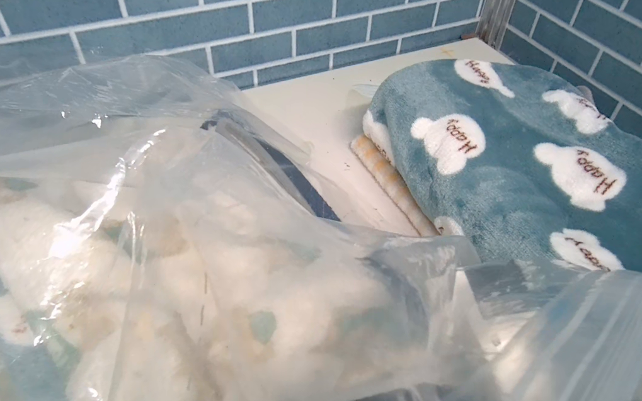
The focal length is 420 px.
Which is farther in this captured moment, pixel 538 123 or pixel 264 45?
pixel 264 45

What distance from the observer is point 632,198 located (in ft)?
1.153

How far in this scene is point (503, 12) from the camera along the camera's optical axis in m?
0.739

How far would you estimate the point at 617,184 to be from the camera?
357 mm

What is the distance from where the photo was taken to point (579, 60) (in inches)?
25.72

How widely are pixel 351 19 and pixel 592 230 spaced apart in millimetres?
446

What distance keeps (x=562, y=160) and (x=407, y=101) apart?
5.98 inches

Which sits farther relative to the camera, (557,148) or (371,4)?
(371,4)

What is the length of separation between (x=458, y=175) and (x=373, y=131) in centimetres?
12.7

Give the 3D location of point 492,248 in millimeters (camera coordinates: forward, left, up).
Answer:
(329, -135, -37)

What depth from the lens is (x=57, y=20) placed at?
49.4 centimetres

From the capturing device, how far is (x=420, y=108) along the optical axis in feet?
1.411

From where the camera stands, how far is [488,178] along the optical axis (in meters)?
0.367

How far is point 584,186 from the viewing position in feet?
1.186

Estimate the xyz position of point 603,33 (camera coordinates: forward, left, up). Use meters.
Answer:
(0.616, -0.383, 0.205)

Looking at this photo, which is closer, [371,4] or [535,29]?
[371,4]

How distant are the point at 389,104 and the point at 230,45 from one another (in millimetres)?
254

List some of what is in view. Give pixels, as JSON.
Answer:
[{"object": "blanket", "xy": [120, 284]}]
